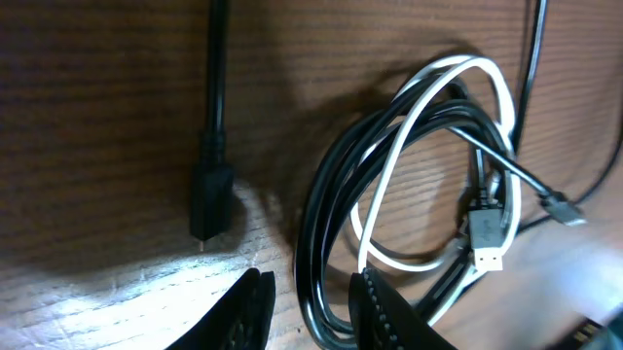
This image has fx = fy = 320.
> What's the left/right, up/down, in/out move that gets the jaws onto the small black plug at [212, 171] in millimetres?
left: 26, up: 35, forward: 7
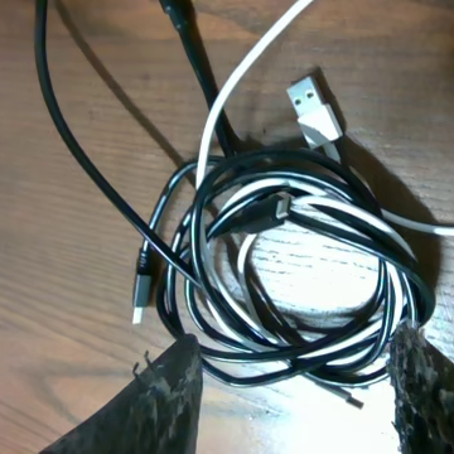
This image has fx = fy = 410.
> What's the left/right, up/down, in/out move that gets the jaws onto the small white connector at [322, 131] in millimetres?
right: 13, up: 38, forward: 88
